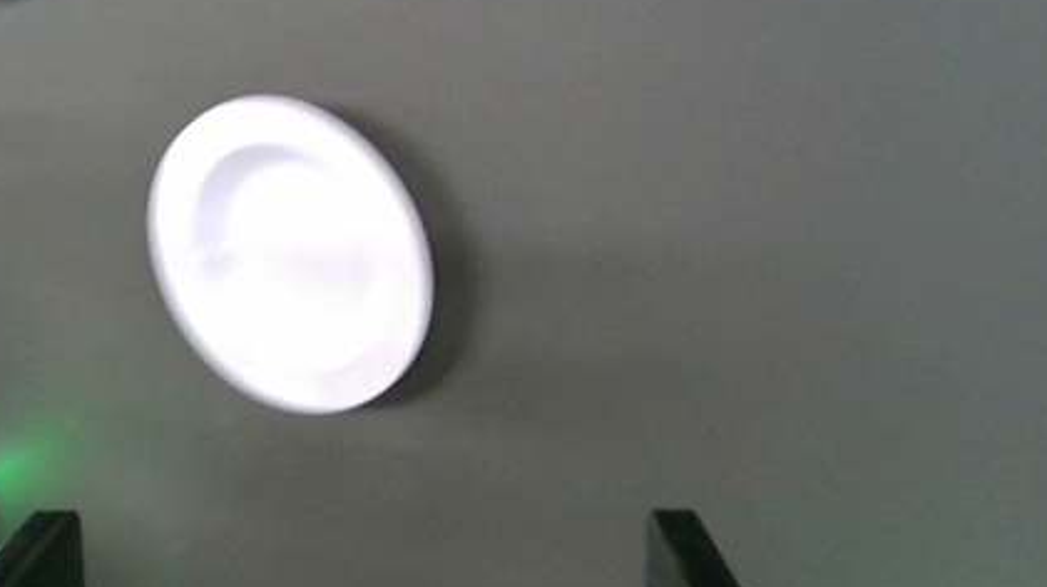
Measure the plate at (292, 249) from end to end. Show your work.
Actual size ≈ 22.1 cm
Edges: (205, 112), (376, 398)
Size in the image = sqrt((376 - 205)^2 + (398 - 112)^2) = 333 px
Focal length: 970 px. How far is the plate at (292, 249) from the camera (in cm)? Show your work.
Depth = focal length * actual size / size in the image = 970 * 22.1 / 333 = 64.4 cm
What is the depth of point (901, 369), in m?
0.51
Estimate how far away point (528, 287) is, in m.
0.60
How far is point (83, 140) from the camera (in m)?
0.75
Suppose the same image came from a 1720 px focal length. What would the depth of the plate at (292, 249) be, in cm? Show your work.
Depth = focal length * actual size / size in the image = 1720 * 22.1 / 333 = 114.2 cm
